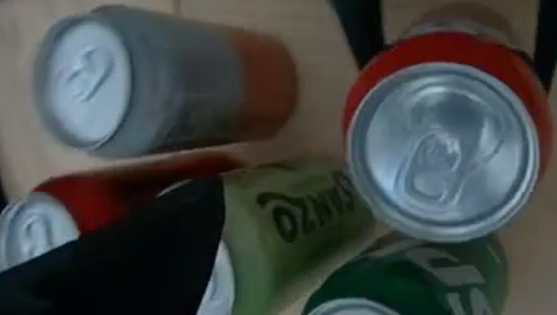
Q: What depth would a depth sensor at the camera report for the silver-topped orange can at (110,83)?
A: Around 206 millimetres.
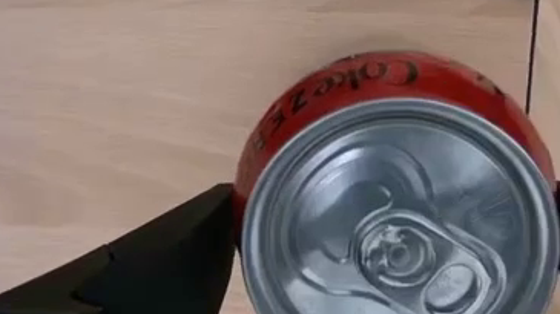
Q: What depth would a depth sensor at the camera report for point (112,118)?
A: Around 229 millimetres.
